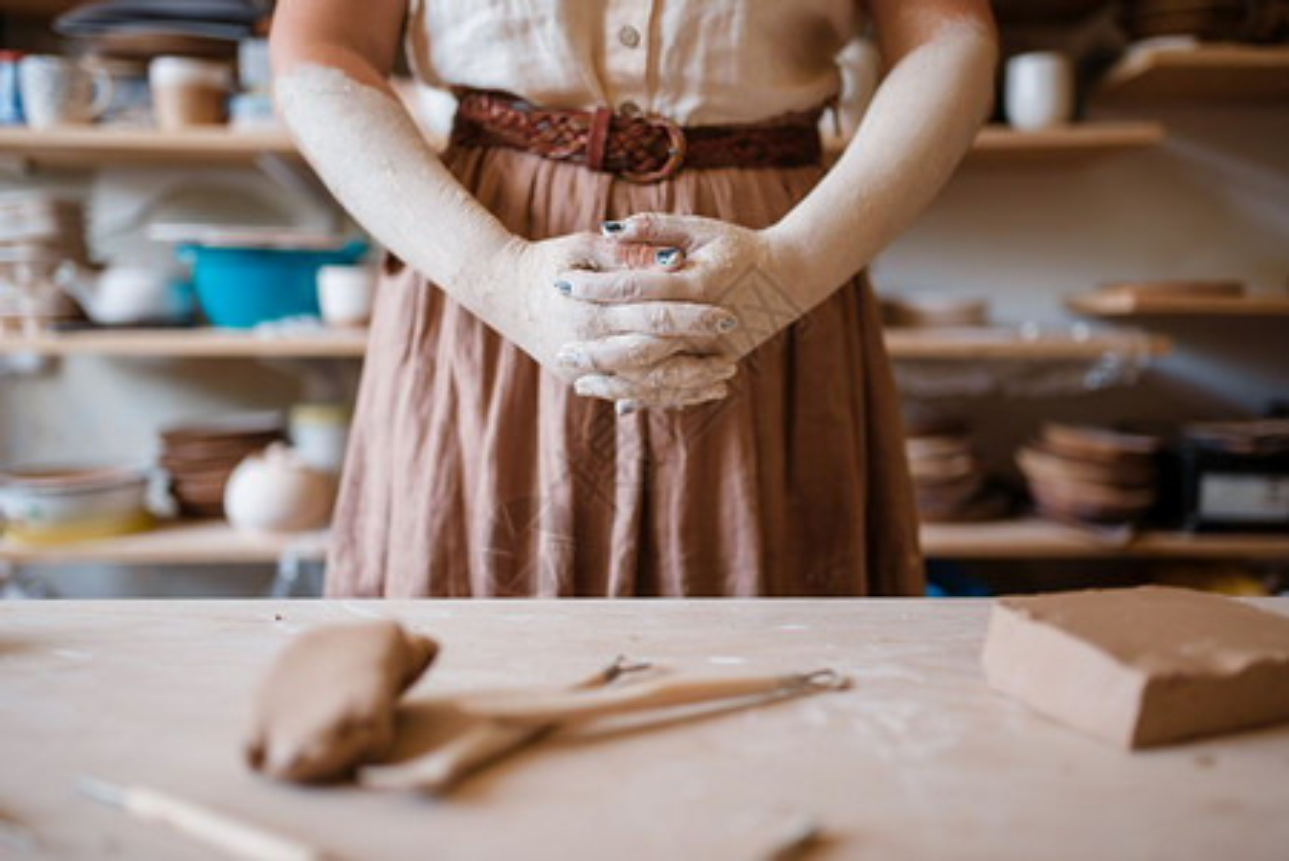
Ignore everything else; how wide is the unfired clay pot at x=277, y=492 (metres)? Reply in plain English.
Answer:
I'd say 0.14 metres.
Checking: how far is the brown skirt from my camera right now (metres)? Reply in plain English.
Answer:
I'd say 0.94 metres.
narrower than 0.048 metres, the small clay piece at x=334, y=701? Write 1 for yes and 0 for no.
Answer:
0
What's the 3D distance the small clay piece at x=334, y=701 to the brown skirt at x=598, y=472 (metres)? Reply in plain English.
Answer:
The distance is about 0.34 metres.
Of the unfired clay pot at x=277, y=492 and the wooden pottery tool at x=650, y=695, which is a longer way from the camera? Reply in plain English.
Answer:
The unfired clay pot is further away.
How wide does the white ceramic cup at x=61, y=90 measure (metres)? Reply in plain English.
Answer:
About 0.12 metres across.
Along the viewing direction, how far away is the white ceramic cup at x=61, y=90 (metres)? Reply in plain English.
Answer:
Around 1.65 metres.
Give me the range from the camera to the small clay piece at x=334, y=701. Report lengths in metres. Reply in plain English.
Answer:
Roughly 0.64 metres.
